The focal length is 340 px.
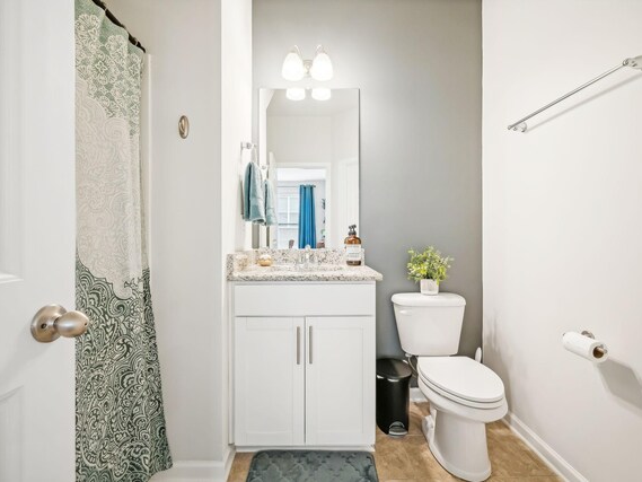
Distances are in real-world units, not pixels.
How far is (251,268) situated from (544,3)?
2.03m

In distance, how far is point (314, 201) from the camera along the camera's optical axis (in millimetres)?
2191

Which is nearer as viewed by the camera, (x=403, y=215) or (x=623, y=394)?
(x=623, y=394)

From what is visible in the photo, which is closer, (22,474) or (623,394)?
(22,474)

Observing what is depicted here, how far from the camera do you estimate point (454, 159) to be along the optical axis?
221cm

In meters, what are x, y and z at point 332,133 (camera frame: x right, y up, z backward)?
(0.07, 0.70, -2.20)

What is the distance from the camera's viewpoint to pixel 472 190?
2.22 metres

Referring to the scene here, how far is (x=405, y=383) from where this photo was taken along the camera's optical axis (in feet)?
5.98

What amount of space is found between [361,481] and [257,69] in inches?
93.1

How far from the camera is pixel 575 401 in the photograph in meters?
1.45

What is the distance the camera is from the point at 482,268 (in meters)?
2.22

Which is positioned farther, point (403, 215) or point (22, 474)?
point (403, 215)

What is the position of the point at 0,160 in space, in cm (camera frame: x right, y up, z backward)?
(-48, 12, -51)

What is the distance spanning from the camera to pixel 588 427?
1384 millimetres

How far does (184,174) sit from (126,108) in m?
0.32

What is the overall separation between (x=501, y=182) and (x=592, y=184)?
0.66m

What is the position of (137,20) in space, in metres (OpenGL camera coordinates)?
(-0.79, 0.94, -1.43)

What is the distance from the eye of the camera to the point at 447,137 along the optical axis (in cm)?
221

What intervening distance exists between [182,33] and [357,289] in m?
1.38

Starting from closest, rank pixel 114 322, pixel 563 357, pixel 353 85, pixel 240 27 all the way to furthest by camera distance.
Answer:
pixel 114 322 → pixel 563 357 → pixel 240 27 → pixel 353 85

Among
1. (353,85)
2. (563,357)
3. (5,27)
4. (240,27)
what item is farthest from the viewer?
(353,85)

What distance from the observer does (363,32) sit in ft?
7.19

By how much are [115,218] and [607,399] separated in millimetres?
1970
